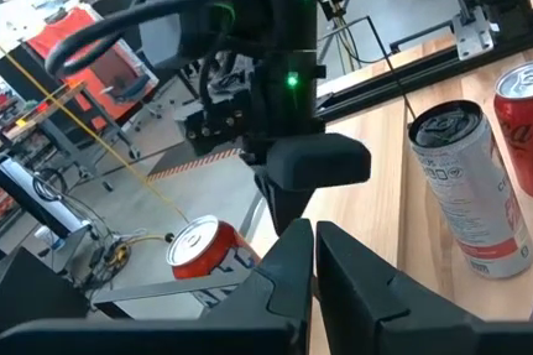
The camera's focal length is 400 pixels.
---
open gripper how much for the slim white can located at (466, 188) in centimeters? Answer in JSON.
{"value_cm": 5.3}
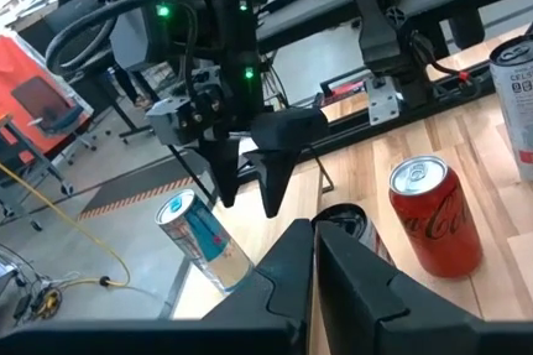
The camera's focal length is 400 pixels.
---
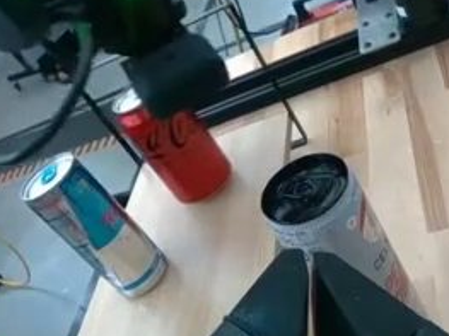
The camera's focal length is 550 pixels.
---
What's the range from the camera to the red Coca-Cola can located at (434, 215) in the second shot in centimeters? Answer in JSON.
{"value_cm": 36.1}
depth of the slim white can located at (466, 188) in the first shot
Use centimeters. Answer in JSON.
{"value_cm": 29.8}
